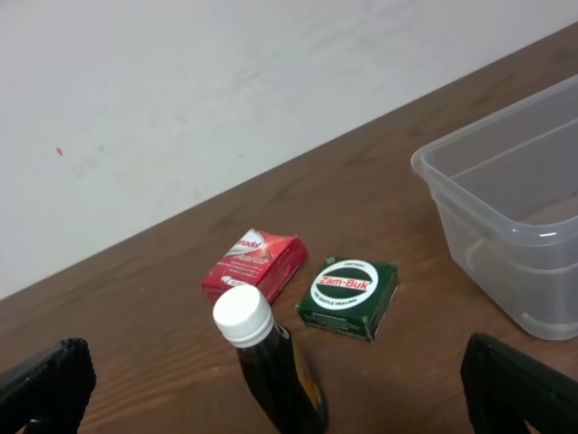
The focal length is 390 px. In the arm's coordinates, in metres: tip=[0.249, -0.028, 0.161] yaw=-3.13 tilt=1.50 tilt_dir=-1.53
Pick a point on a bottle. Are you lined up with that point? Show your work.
Bottle: at (279, 377)
Where the gripper would land, going straight down: below the image
Error right in the image ~ -0.034 m
Error up in the image ~ 0.079 m
Image right, in the arm's axes = (cos(yaw), sin(yaw)) = (cos(-3.13), sin(-3.13)) = (-1.000, -0.012)
Image up, in the arm's axes = (-sin(yaw), cos(yaw)) = (0.012, -1.000)
Move = error right * image right + error up * image up = -0.034 * (-1.000, -0.012) + 0.079 * (0.012, -1.000) = (0.035, -0.079) m
New position = tip + move = (0.249, -0.028) + (0.035, -0.079) = (0.284, -0.107) m
Length of the move = sqrt(0.035**2 + (-0.079)**2) = 0.086 m
Lined up (within 0.02 m)? 0.086 >= 0.02, so no
